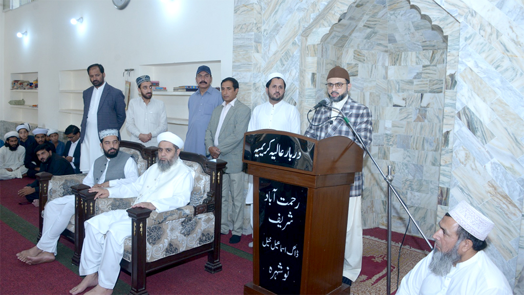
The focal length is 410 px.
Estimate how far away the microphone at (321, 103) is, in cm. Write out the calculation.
Edge pixels: (313, 109), (329, 99)
True span across the line of sight ≈ 11.0 cm
Apparent span = √((329 - 313)² + (109 - 99)²) = 19 px
Distance = focal length · true span / apparent span = 410 · 11.0 / 19 = 237.4 cm
